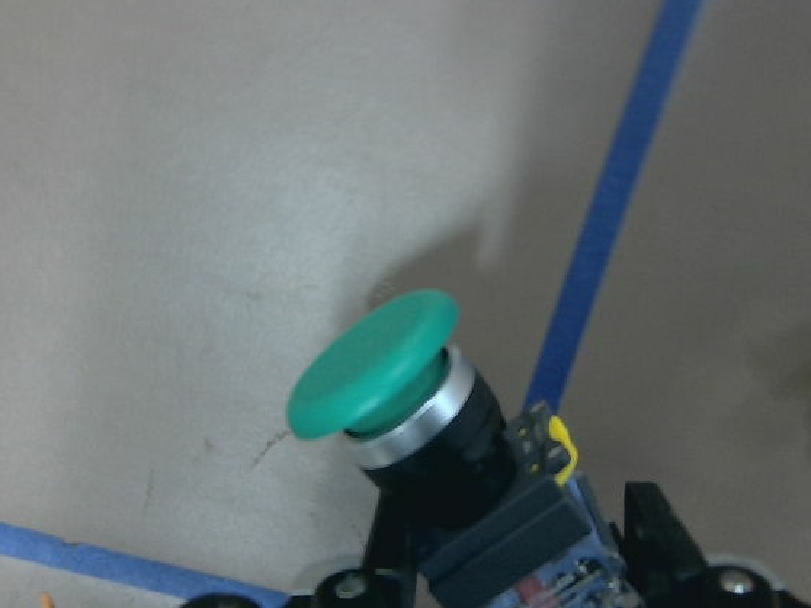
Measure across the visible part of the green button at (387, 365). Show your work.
Actual size ≈ 4.0 cm
Edges: (302, 437), (457, 308)
Size in the image = √((457 − 302)² + (437 − 308)²) = 202 px
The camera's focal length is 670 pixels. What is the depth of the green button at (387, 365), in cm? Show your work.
Distance = focal length × actual size ÷ size in the image = 670 × 4.0 ÷ 202 = 13.3 cm
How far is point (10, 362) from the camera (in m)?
0.18
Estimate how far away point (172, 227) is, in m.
0.18
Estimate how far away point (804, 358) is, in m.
0.19
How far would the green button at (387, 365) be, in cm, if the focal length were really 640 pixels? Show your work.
Distance = focal length × actual size ÷ size in the image = 640 × 4.0 ÷ 202 = 12.7 cm
